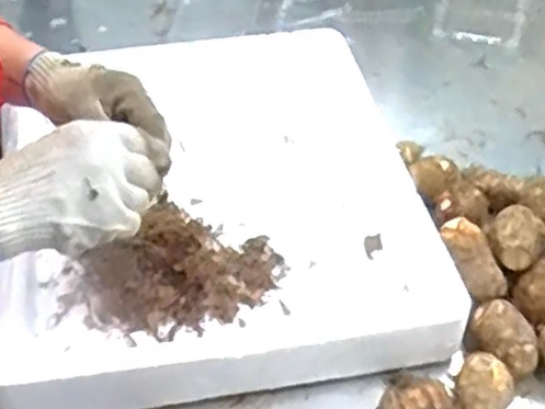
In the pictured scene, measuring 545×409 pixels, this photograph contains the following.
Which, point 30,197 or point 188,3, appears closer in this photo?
point 30,197

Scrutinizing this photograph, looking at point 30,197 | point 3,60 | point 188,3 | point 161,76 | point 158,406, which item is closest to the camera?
point 30,197

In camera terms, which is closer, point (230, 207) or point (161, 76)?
point (230, 207)

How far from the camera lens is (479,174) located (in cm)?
78.3

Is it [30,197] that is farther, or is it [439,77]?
[439,77]

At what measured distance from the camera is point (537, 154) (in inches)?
34.51

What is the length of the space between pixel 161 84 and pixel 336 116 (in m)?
0.203

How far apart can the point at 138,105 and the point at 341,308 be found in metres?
0.243

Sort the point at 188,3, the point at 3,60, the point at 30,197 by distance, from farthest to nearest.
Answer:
the point at 188,3
the point at 3,60
the point at 30,197

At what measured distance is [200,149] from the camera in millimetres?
835

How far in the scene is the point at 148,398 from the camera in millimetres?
618

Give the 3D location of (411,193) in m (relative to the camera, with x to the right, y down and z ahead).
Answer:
(0.135, -0.011, 0.770)

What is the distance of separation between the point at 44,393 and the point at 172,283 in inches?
5.79

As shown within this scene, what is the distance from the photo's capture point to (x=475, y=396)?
62.1 cm

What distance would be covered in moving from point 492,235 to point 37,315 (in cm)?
39.4

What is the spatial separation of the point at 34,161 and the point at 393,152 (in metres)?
0.410

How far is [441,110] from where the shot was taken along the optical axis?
3.088 feet

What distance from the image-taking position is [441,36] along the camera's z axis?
102.0 cm

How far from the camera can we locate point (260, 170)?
81.4cm

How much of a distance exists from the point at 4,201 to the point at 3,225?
0.052 ft

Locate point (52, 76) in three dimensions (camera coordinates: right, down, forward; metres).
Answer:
(-0.186, -0.108, 0.659)

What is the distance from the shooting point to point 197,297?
0.680 metres

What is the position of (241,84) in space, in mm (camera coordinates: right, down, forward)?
(-36, -138, 908)
